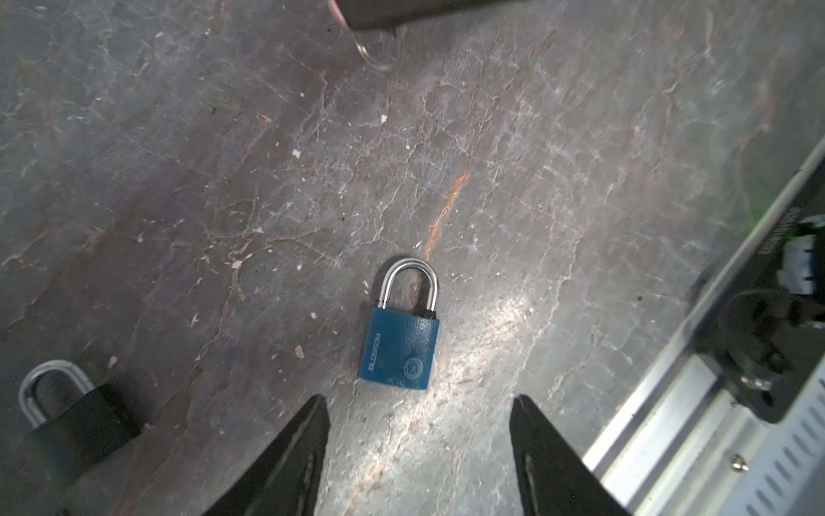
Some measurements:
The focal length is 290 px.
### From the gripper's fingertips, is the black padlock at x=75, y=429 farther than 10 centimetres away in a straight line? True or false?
True

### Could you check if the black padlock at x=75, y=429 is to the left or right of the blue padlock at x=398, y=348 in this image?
Left

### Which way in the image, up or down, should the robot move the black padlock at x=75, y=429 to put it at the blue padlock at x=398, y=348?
Up

